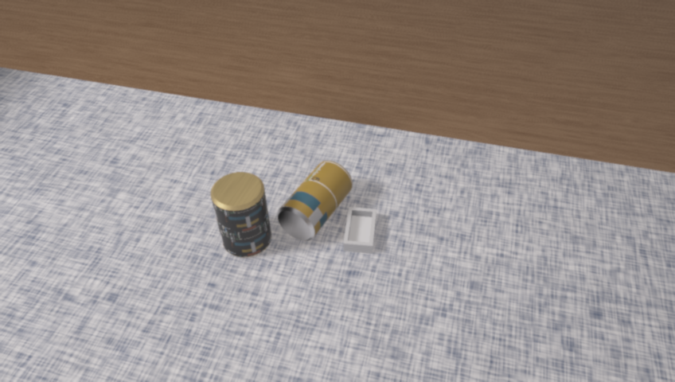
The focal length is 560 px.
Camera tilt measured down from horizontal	45 degrees
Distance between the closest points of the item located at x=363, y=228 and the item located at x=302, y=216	14mm
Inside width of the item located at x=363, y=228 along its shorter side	32mm
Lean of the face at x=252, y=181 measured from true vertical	90 degrees
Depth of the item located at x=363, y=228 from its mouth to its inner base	13mm
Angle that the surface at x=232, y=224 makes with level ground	90 degrees
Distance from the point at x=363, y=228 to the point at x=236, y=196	205mm
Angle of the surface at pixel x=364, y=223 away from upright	90 degrees
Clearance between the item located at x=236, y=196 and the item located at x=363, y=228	110mm
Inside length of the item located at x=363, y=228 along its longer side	61mm
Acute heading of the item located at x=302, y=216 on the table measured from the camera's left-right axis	60 degrees
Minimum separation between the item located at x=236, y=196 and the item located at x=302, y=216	13mm
